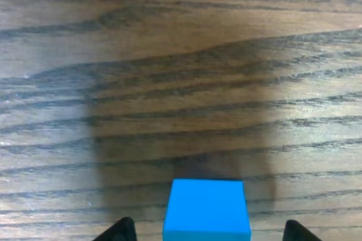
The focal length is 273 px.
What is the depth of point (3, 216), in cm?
10.9
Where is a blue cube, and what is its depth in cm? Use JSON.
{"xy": [208, 218], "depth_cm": 8.2}
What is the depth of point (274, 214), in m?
0.108
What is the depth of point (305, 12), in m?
0.076
